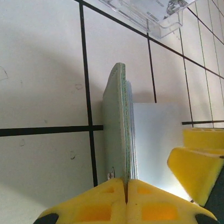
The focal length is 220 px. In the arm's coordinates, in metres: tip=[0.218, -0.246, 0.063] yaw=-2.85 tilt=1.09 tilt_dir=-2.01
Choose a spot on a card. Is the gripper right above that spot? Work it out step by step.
Card: pixel (154, 1)
Where the gripper would land: (49, 185)
Offset right in the picture: about 0.087 m
Offset up in the picture: about 0.175 m
Picture right, in the arm's axes = (cos(yaw), sin(yaw)) = (cos(-2.85), sin(-2.85)) = (-0.958, -0.287)
Picture up, in the arm's axes = (-sin(yaw), cos(yaw)) = (0.287, -0.958)
Move = offset right * picture right + offset up * picture up = 0.087 * (-0.958, -0.287) + 0.175 * (0.287, -0.958) = (-0.033, -0.193) m
Goal = tip + move = (0.218, -0.246) + (-0.033, -0.193) = (0.185, -0.439) m
Distance to move = sqrt((-0.033)^2 + (-0.193)^2) = 0.196 m
Lined up (within 0.02 m)? 0.196 >= 0.02, so no
